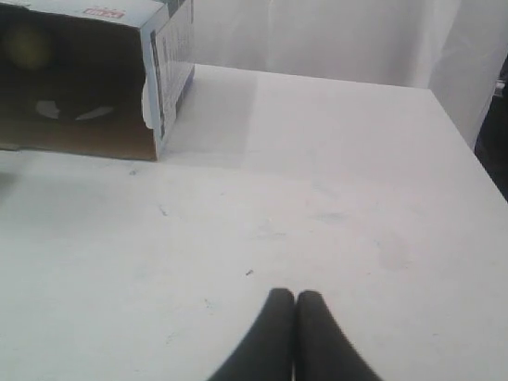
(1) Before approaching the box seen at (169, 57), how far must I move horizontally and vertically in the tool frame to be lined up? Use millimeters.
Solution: Left 125 mm and up 47 mm.
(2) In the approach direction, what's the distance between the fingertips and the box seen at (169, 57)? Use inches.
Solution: ~15.6 in.
